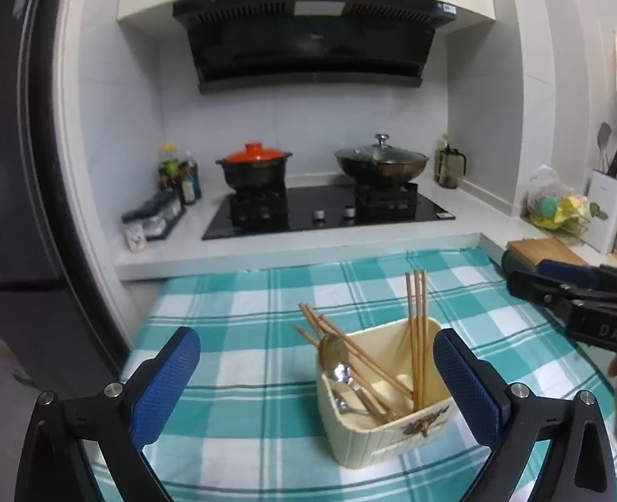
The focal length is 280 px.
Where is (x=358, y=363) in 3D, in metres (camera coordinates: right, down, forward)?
(0.061, 0.138, 0.322)

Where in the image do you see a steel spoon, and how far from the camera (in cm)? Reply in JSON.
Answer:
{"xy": [340, 374], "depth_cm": 26.4}

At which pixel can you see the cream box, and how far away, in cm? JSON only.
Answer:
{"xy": [385, 431], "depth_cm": 20.9}

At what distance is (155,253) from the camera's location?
0.668 m

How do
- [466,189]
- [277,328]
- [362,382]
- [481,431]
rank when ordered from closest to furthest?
[481,431]
[362,382]
[277,328]
[466,189]

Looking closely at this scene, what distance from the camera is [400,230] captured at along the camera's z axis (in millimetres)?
714

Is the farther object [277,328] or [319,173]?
[319,173]

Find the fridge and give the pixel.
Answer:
(5, 204)

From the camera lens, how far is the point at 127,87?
643 mm

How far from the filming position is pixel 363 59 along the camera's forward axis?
83.2 cm

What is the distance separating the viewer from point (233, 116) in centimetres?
100.8

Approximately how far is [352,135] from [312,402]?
1.029m

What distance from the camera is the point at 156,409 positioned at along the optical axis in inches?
2.86

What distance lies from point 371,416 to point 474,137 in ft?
3.519

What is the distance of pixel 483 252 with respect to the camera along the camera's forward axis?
0.676 metres

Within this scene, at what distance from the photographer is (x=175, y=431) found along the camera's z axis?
0.994ft

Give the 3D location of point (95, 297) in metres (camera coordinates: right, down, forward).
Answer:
(-0.570, 0.124, 0.583)

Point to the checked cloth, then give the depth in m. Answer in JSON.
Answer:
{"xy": [236, 358], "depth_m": 0.436}

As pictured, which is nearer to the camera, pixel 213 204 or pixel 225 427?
pixel 225 427

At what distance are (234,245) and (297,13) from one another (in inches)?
30.10

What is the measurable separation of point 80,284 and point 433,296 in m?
0.880
